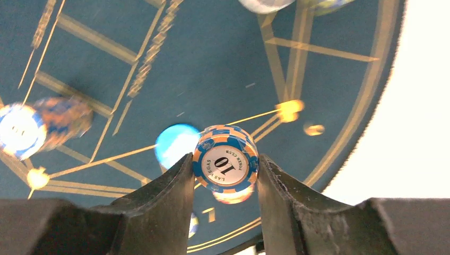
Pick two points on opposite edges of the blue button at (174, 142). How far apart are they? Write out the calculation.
Actual size ~ 5.3 cm
Edge pixels: (156, 156), (195, 128)
Apparent size = sqrt((195 - 156)**2 + (156 - 128)**2) = 48 px
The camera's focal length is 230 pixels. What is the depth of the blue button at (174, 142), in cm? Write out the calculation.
Distance = focal length * actual size / apparent size = 230 * 5.3 / 48 = 25.4 cm
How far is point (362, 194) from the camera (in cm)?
26.2
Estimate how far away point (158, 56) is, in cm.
23.3
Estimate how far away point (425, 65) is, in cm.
23.8
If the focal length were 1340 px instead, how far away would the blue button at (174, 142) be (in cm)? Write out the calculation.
Distance = focal length * actual size / apparent size = 1340 * 5.3 / 48 = 148.0 cm
